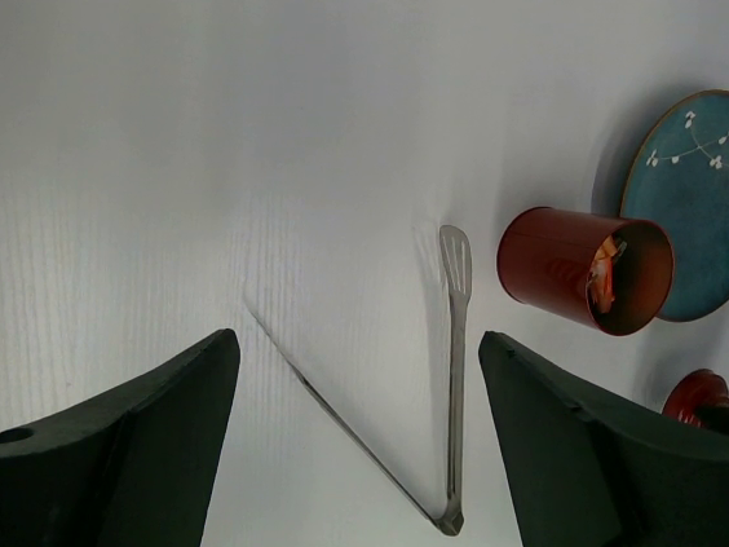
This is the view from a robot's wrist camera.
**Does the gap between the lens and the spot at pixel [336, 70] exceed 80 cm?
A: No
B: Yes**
A

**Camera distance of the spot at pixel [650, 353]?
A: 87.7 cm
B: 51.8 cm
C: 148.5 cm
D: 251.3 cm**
B

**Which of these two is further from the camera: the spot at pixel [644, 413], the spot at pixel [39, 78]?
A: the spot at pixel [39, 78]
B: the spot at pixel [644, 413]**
A

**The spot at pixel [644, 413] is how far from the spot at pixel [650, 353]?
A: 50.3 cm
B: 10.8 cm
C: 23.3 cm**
A

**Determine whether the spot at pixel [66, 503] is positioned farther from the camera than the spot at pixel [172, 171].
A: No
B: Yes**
A

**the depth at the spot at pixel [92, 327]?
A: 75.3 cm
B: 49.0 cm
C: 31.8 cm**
C

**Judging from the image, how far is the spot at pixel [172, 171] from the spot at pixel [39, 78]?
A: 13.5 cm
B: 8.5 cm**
B

